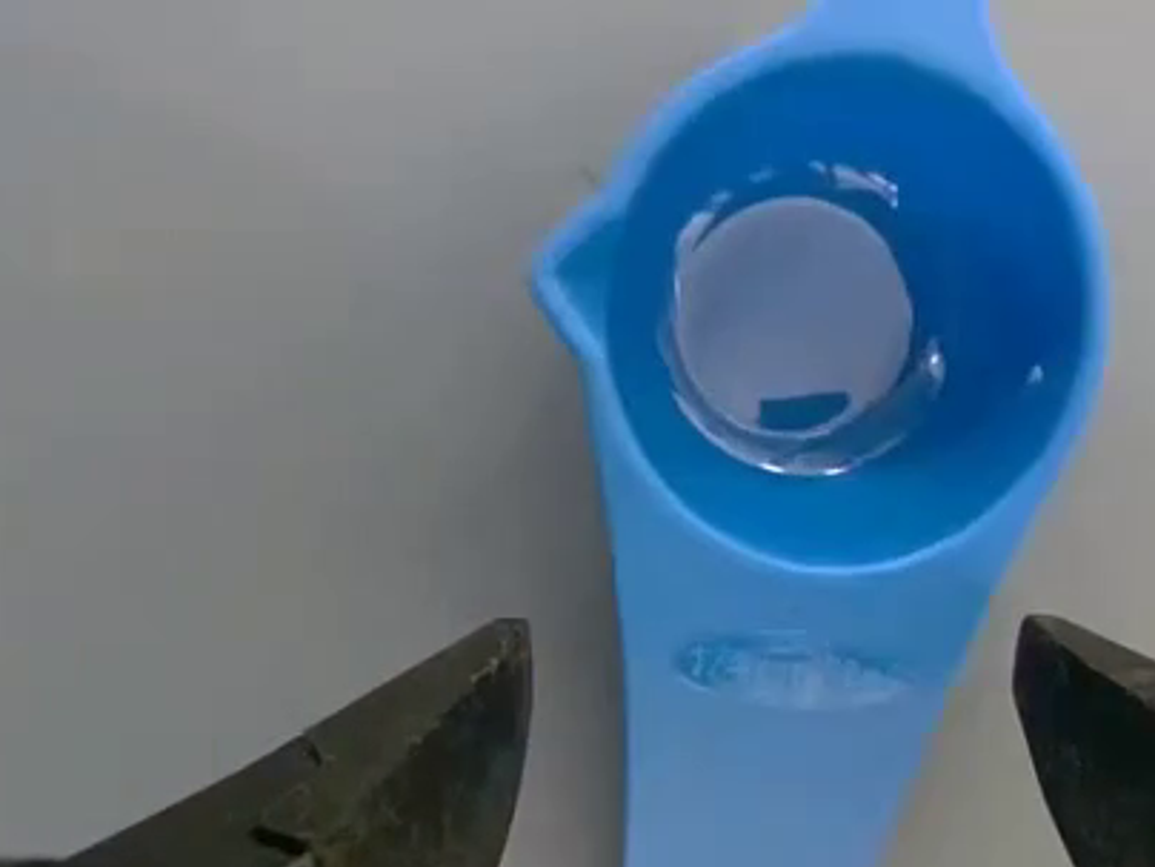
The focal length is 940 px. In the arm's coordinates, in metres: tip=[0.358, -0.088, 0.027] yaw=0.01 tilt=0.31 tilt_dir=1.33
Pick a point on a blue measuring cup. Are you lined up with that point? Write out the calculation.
Blue measuring cup: pixel (807, 402)
Spot straight below the gripper: (798, 666)
Error right in the picture ≈ 0.005 m
Error up in the picture ≈ 0.033 m
Picture right, in the arm's axes = (cos(yaw), sin(yaw)) = (cos(0.01), sin(0.01)) = (1.000, 0.010)
Picture up, in the arm's axes = (-sin(yaw), cos(yaw)) = (-0.010, 1.000)
Move = error right × picture right + error up × picture up = 0.005 × (1.000, 0.010) + 0.033 × (-0.010, 1.000) = (0.005, 0.033) m
New position = tip + move = (0.358, -0.088) + (0.005, 0.033) = (0.363, -0.055) m
Distance to move = √(0.005² + 0.033²) = 0.033 m
Lined up (within 0.02 m)? 0.033 ≥ 0.02, so no
